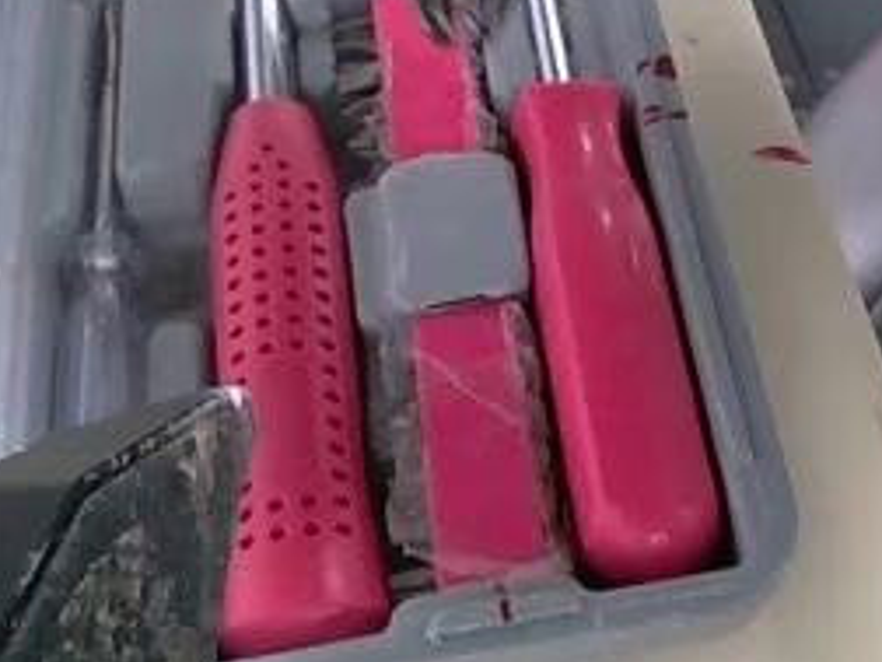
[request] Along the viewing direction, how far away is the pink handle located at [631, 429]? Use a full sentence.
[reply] The z-distance from the camera to the pink handle located at [631, 429] is 19.7 cm.
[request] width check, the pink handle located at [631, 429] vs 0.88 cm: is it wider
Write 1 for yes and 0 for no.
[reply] 1
